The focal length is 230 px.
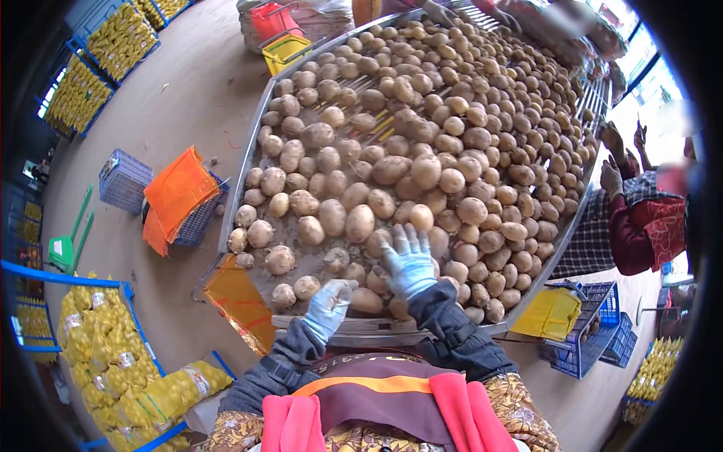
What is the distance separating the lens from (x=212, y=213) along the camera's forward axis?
136.6 centimetres

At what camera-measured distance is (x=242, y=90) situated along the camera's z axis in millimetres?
1722

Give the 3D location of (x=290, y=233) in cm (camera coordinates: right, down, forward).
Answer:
(-15.7, 2.5, 57.5)

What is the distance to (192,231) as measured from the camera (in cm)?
123.8

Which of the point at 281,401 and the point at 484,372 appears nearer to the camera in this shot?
the point at 281,401

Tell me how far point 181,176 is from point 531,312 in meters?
1.944

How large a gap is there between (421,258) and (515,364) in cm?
27.5

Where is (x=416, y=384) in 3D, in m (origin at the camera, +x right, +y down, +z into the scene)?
(0.081, 0.201, 0.230)

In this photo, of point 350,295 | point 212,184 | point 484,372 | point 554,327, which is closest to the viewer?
point 484,372

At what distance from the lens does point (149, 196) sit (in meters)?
1.080

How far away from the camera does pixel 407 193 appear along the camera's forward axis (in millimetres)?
520

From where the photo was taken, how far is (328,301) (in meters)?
0.381

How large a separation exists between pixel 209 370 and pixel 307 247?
117.1 centimetres

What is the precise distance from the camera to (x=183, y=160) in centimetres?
113.2

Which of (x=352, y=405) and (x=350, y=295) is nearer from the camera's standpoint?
(x=352, y=405)

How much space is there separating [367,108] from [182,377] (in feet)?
4.839

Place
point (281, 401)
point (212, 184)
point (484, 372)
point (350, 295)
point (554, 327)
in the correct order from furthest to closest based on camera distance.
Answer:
point (212, 184) > point (554, 327) > point (350, 295) > point (484, 372) > point (281, 401)

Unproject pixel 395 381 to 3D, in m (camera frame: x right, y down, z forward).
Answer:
(0.055, 0.200, 0.240)

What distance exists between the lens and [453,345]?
326mm

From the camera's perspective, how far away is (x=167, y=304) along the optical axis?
1344 mm

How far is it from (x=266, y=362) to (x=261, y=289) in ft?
0.804

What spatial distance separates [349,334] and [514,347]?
1522mm
